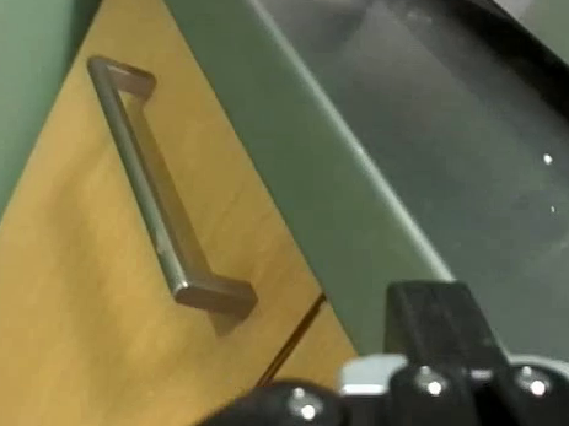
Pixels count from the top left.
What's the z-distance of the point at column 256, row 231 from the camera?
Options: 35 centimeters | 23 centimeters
35 centimeters
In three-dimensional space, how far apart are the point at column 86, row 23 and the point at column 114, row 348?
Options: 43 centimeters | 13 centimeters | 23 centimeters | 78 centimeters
23 centimeters
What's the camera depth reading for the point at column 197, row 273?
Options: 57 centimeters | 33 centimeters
33 centimeters
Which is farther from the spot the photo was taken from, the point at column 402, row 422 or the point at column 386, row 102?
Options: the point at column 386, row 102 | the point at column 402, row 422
the point at column 386, row 102
